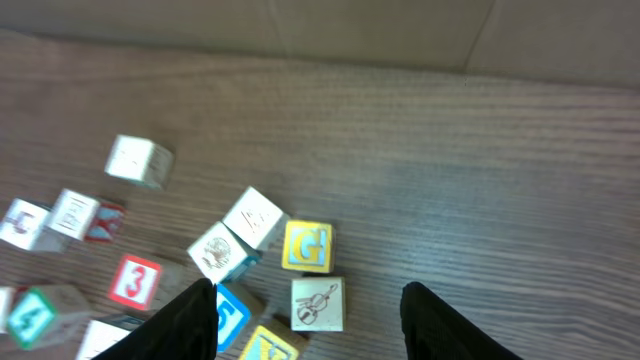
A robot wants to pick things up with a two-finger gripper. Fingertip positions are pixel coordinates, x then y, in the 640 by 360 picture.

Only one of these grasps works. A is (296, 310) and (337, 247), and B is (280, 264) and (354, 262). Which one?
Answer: B

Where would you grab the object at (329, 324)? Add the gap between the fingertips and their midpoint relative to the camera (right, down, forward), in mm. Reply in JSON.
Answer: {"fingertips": [[275, 275], [360, 273]], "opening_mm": 58, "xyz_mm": [0, 65, 219]}

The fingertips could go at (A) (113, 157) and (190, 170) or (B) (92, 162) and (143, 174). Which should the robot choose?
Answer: A

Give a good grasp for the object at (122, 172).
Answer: [[131, 195], [155, 138]]

